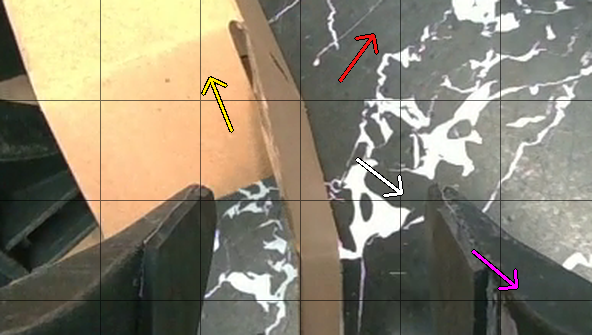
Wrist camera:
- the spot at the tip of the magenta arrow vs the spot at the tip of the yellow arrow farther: the spot at the tip of the yellow arrow
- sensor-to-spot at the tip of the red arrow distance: 0.239 m
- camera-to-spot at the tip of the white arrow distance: 0.234 m
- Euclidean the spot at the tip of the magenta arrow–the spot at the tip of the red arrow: 0.167 m
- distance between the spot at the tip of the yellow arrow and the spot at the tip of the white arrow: 0.102 m
